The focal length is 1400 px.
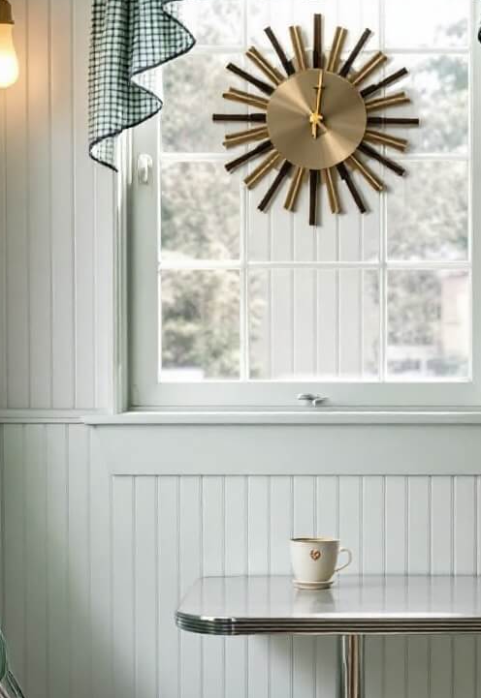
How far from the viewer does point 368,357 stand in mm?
3412

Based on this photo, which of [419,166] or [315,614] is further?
[419,166]

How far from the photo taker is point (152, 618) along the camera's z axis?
337cm

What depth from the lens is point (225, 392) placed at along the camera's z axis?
342 centimetres

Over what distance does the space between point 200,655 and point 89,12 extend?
1.56m

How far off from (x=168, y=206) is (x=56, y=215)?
27cm

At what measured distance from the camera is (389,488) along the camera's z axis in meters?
3.34

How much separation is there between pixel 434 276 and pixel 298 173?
0.41m

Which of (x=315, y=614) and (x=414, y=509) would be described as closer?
(x=315, y=614)

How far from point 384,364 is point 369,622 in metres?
0.94

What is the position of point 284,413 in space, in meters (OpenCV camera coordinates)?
(0.10, 0.15, 3.32)

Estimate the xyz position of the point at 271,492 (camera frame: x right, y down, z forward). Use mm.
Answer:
(73, 344, 3353)

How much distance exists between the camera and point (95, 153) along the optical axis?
130 inches

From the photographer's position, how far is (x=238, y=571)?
3.35 metres

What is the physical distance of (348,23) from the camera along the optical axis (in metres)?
3.44

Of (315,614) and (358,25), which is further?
(358,25)

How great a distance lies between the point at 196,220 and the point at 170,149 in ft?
0.60

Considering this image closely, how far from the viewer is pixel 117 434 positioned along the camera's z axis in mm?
3364

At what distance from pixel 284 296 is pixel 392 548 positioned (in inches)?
26.1

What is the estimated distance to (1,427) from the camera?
3.40 m

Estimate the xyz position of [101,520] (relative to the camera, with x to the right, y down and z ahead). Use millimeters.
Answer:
(-336, 414, 3385)
